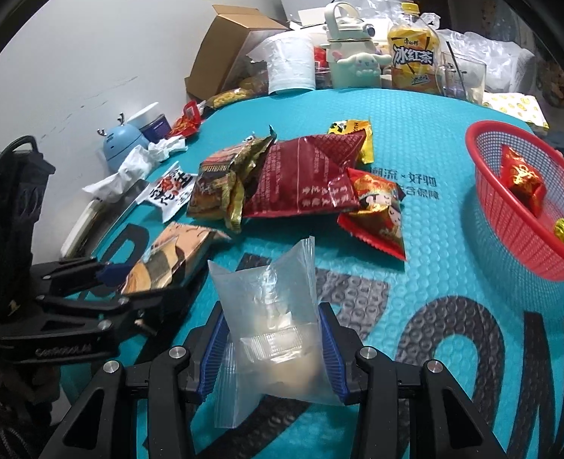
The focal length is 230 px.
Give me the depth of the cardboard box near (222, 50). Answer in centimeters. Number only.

38.7

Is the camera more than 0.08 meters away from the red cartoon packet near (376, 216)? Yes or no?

yes

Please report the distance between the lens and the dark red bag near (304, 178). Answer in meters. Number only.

0.162

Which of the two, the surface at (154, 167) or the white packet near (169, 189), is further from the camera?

surface at (154, 167)

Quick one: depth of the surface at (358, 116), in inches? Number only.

11.1

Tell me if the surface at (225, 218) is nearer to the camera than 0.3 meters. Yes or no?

yes

